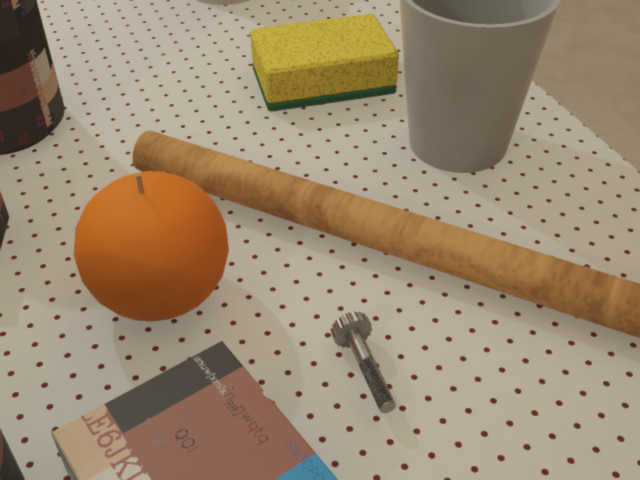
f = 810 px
Quick one: depth of the sponge at (323,62)? A rough figure will do.

20 in.

Distance from camera to pixel (327,46) minus distance to pixel (242,385): what is it? A rough figure will do.

8 in.

The sponge at (323,62) to the bolt at (356,338), how far? A rough figure will do.

8 in.

Find the depth of the bolt at (356,338). A rough figure will do.

15 in.

Which is at a greater distance from the camera, pixel (245,197) or pixel (108,21)?

Pixel (108,21).

